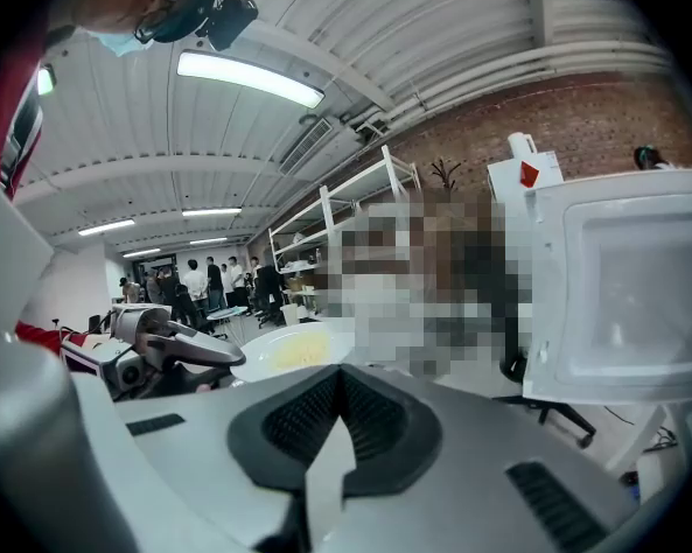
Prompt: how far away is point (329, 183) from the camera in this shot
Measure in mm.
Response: 2548 millimetres.

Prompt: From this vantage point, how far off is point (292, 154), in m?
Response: 1.955 metres.

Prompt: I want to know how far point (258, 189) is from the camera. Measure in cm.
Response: 290.0 centimetres.

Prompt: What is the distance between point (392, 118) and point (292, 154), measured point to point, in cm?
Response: 126.4 centimetres.

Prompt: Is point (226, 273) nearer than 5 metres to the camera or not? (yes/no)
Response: Yes.

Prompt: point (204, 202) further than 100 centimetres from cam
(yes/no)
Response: Yes.

